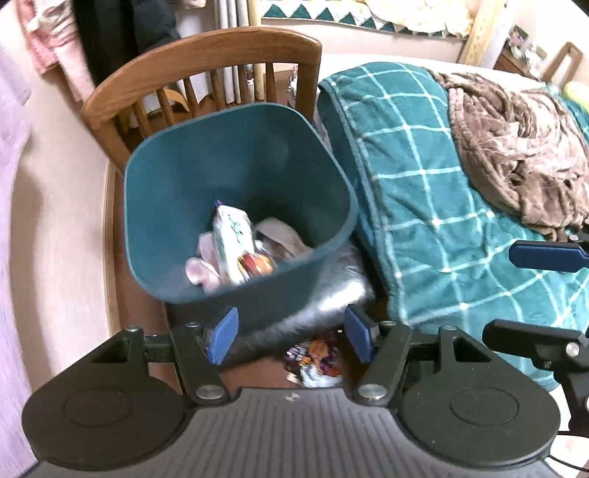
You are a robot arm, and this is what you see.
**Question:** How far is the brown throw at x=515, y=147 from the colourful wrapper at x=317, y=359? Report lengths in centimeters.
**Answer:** 83.6

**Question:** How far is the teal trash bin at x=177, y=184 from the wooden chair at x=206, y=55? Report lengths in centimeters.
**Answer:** 24.4

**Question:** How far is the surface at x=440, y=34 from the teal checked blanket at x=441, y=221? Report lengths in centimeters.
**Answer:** 173.3

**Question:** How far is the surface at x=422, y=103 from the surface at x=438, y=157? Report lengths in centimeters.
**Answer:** 14.4

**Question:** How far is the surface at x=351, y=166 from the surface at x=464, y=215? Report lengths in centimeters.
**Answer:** 25.2

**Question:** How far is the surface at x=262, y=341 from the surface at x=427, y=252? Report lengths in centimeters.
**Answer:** 33.6

